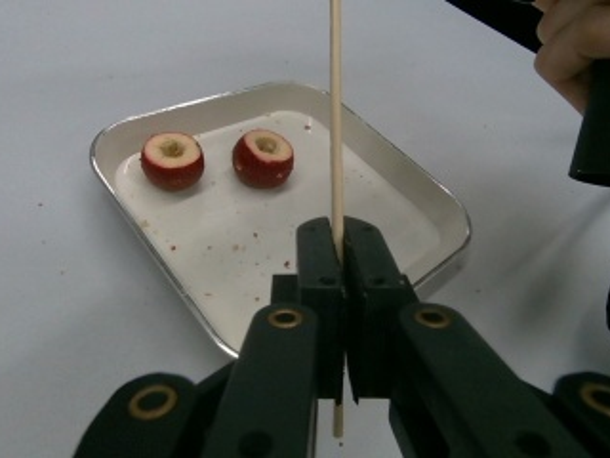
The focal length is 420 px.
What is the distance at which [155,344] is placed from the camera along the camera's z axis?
0.505 ft

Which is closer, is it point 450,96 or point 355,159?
point 355,159

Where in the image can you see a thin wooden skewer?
(336,115)

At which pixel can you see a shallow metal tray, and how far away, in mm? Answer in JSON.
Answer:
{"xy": [109, 149], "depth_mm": 195}

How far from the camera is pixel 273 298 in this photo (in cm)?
8.4

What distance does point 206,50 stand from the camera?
30.0 centimetres

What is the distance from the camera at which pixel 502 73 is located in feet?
1.31

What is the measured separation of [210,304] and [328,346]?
0.10m

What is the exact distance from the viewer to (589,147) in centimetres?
12.7

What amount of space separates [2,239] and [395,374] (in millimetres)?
170

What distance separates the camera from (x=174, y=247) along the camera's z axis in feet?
0.59

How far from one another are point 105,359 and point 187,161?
0.302 ft

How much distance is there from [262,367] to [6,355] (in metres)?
0.13

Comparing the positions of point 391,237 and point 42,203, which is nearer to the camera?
point 42,203

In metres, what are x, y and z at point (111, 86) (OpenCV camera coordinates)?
(-0.118, -0.086, 0.247)

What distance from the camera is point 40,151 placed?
20.1cm

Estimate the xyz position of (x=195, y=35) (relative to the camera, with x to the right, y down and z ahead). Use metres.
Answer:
(-0.084, -0.147, 0.311)

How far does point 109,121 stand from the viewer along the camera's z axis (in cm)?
22.7

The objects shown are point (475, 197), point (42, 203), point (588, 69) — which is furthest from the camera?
point (475, 197)
